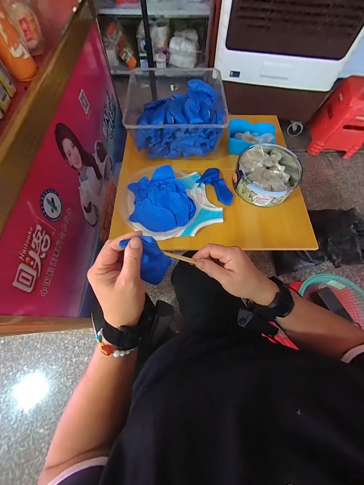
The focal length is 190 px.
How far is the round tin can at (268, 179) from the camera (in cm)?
58.9
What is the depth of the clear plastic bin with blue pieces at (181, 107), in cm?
62.6
